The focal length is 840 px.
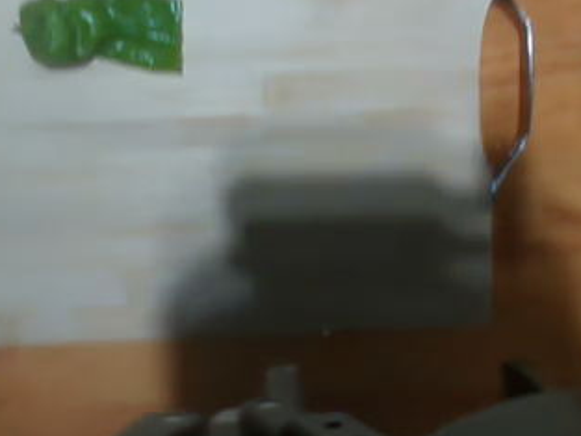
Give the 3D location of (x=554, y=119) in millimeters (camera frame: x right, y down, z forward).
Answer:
(131, -49, 422)

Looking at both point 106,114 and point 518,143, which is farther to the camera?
point 518,143

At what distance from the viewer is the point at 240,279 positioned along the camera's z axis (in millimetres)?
416

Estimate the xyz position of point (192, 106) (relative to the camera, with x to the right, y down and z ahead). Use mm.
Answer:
(-47, -53, 394)

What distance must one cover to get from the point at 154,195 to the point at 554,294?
0.692 feet

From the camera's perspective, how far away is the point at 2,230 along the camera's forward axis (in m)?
0.402

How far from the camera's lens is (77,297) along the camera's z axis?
41.2 cm

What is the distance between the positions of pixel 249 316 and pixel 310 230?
5.3cm

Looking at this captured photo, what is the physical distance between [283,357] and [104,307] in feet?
0.312

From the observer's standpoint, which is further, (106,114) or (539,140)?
(539,140)

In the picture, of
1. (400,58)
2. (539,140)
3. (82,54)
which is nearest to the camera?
(82,54)

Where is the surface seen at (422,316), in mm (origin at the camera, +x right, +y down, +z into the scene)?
(66, 49, 429)

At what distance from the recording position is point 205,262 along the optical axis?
41.2cm

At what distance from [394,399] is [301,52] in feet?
0.616

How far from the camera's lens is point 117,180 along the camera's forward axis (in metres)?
0.399

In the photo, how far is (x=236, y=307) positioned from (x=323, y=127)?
100 millimetres

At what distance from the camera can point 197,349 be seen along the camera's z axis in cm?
43.3

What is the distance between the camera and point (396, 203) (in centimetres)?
41.3

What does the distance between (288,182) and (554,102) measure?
0.453 feet

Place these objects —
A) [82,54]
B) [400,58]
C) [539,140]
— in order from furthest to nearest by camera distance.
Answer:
[539,140] → [400,58] → [82,54]

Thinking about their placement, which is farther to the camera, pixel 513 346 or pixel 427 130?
pixel 513 346

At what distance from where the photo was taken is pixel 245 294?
0.418 metres

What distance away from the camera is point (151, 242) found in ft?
1.338
